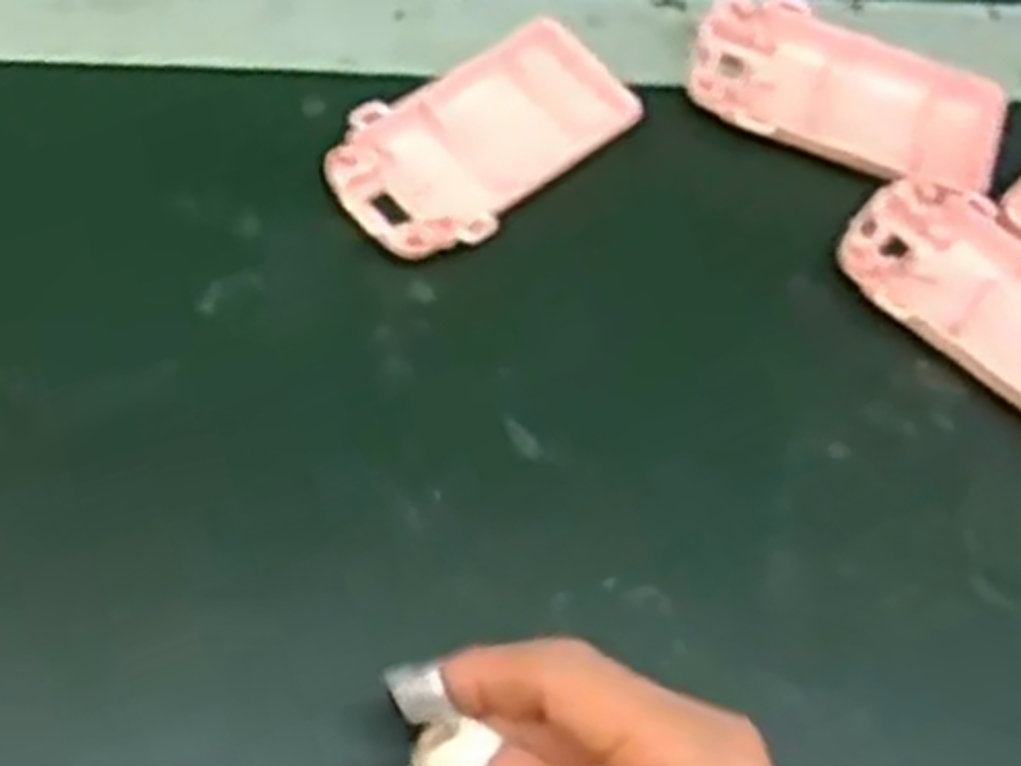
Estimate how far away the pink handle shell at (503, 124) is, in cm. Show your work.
Endpoints: (358, 228), (590, 49)
Physical size ≈ 9.0 cm
Size in the image = √((590 − 358)² + (228 − 49)²) = 293 px
Focal length ≈ 1500 px
Depth = focal length × physical size ÷ size in the image = 1500 × 9.0 ÷ 293 = 46.1 cm
